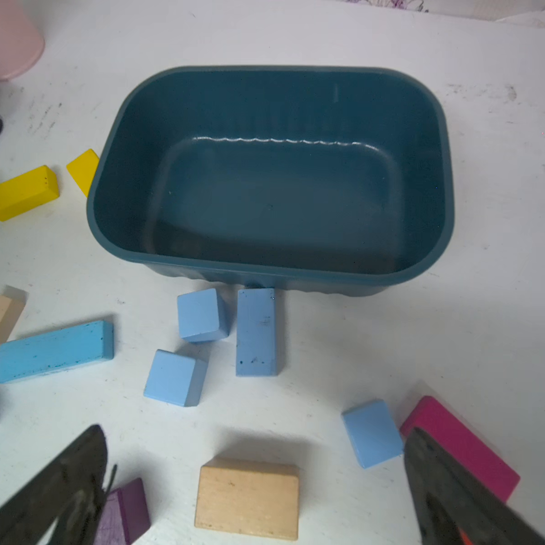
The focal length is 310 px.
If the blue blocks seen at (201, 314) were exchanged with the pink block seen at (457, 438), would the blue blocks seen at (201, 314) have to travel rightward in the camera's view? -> yes
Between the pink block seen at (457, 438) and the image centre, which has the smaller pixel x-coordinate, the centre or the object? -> the centre
